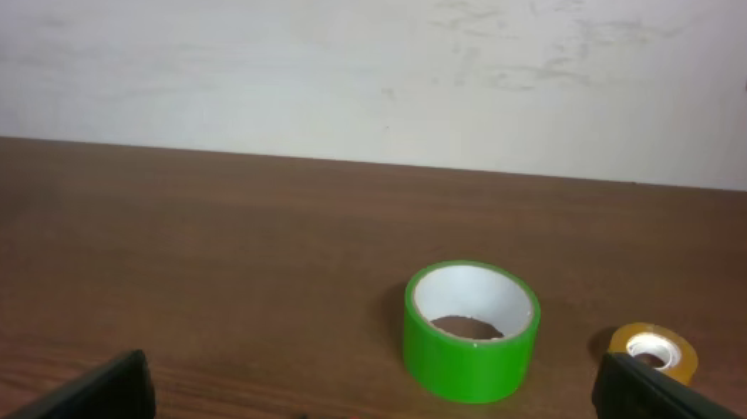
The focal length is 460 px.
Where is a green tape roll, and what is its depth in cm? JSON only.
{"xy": [471, 369], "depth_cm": 28.1}
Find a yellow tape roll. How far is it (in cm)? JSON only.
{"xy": [648, 341], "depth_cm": 32.4}
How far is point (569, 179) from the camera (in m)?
0.605
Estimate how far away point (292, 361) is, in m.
0.325
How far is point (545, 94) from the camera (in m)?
0.570
